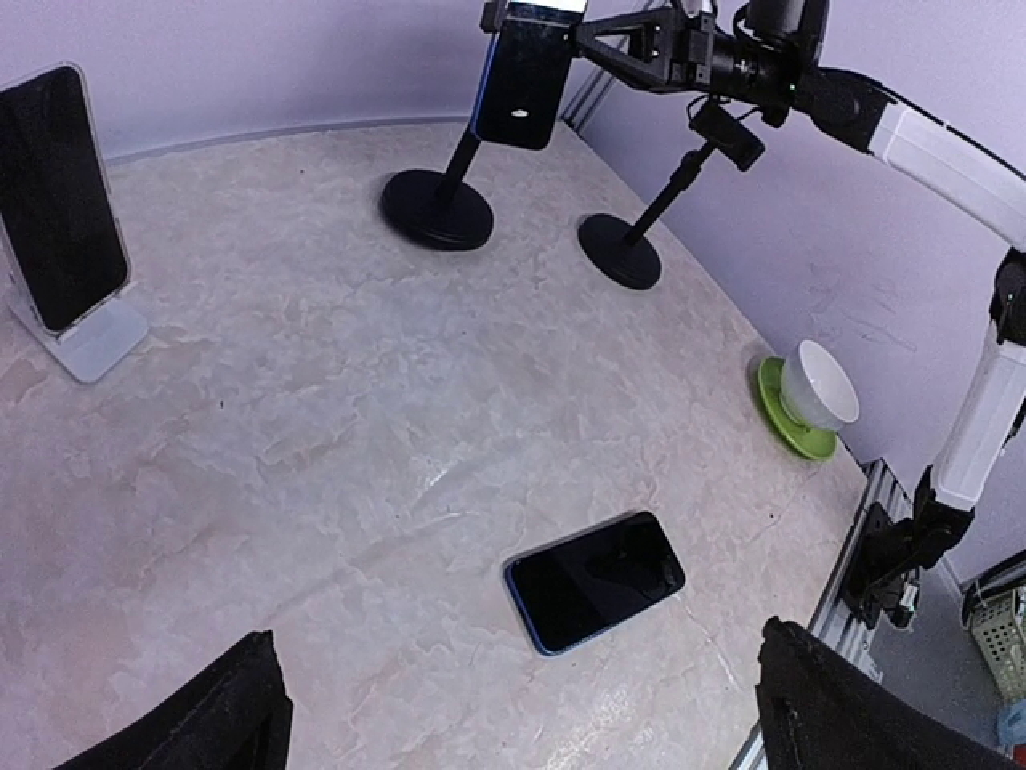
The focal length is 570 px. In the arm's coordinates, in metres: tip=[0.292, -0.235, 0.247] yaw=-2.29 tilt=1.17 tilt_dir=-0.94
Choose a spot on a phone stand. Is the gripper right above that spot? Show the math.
Phone stand: at (90, 348)
Where the gripper would land: (323, 721)
Offset right in the image ≈ -0.196 m
Offset up in the image ≈ 0.189 m
Image right, in the arm's axes = (cos(yaw), sin(yaw)) = (cos(-2.29), sin(-2.29)) = (-0.659, -0.752)
Image up, in the arm's axes = (-sin(yaw), cos(yaw)) = (0.752, -0.659)
Move = offset right × image right + offset up × image up = -0.196 × (-0.659, -0.752) + 0.189 × (0.752, -0.659) = (0.271, 0.023) m
Goal = tip + move = (0.292, -0.235) + (0.271, 0.023) = (0.563, -0.212) m
Length of the move = √(0.271² + 0.023²) = 0.272 m
Lined up (within 0.02 m)? 0.272 ≥ 0.02, so no
